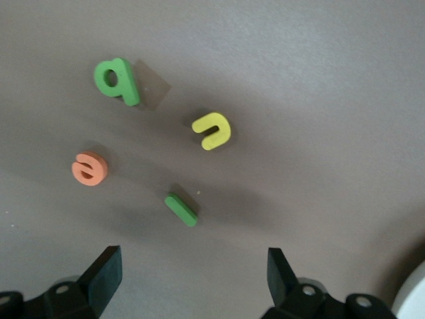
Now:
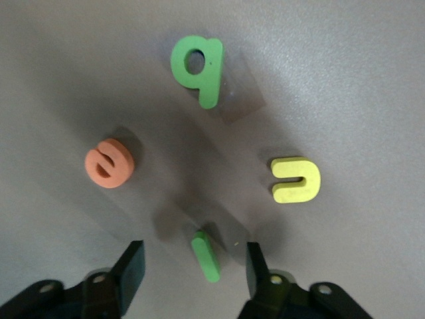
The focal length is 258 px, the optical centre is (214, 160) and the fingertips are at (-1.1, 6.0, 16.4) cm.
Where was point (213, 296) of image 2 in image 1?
[197, 237]
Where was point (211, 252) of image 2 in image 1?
[183, 205]
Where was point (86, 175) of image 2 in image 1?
[77, 181]
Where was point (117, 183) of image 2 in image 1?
[99, 179]
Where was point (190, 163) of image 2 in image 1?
[142, 148]
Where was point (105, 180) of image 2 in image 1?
[91, 180]
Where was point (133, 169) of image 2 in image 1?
[107, 166]
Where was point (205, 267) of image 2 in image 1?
[182, 217]
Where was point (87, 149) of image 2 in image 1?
[71, 163]
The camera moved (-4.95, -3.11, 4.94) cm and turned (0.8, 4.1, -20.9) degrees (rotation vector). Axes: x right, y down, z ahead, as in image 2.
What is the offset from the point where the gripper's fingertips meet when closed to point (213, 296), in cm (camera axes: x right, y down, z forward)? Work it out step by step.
Same point in image 1: (197, 237)
Lens distortion: small
With the camera's turn undone = (197, 237) rotated by (-0.8, -4.1, 20.9) degrees = (151, 227)
Shift in y = 227 - 296 = -69 px
Pixels from centre = 227 - 160 = 67 px
Depth = (focal length * move down - pixels from centre * move ahead) / shift = (258 * (-3.11) - 67 * 4.94) / (-69) = (-802.38 - 330.98) / (-69) = -1133.36 / (-69) = 16.4 cm
Right of the camera = (x - centre x) * depth / focal length = (213 - 214) * 16.4 / 258 = -0.1 cm
Down from the camera = (y - centre y) * depth / focal length = (296 - 160) * 16.4 / 258 = 8.6 cm
Offset = (right, down, depth) - fingertips = (-0.1, 8.6, 16.4) - (-1.1, 6.0, 16.4) = (1.0, 2.6, 0.0) cm
Between the fingers? no
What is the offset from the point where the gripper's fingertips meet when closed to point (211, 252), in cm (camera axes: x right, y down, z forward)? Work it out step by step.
Same point in image 1: (183, 205)
Lens distortion: small
With the camera's turn undone = (183, 205) rotated by (-0.8, -4.1, 20.9) degrees = (149, 192)
Shift in x = 149 - 211 = -62 px
Pixels from centre = 149 - 214 = -65 px
Depth = (focal length * move right - pixels from centre * move ahead) / shift = (258 * (-4.95) - (-65) * 4.94) / (-62) = (-1277.1 - (-321.1)) / (-62) = -956 / (-62) = 15.4 cm
Right of the camera = (x - centre x) * depth / focal length = (211 - 214) * 15.4 / 258 = -0.2 cm
Down from the camera = (y - centre y) * depth / focal length = (252 - 160) * 15.4 / 258 = 5.5 cm
Offset = (right, down, depth) - fingertips = (-0.2, 5.5, 15.4) - (-1.1, 6.0, 16.4) = (0.9, -0.5, -1.0) cm
Between the fingers? yes
